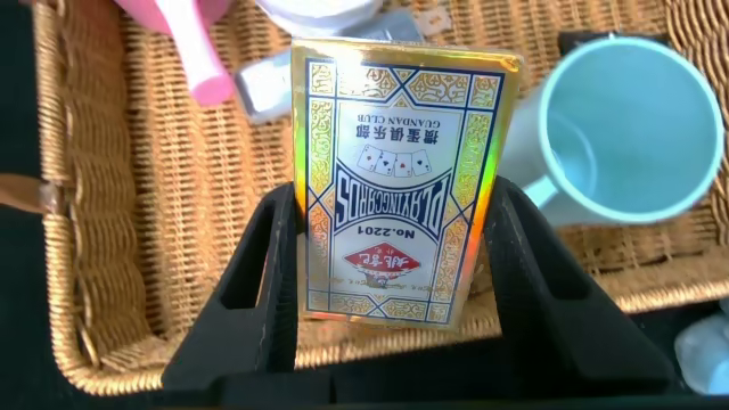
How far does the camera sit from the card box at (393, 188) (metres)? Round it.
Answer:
0.11 metres
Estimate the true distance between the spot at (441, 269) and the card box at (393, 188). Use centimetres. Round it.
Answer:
3 centimetres
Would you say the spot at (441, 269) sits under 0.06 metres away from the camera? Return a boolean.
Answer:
false
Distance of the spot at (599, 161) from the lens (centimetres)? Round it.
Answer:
23 centimetres
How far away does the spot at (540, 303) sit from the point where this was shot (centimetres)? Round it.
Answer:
8 centimetres
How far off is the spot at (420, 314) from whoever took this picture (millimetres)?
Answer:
127 millimetres
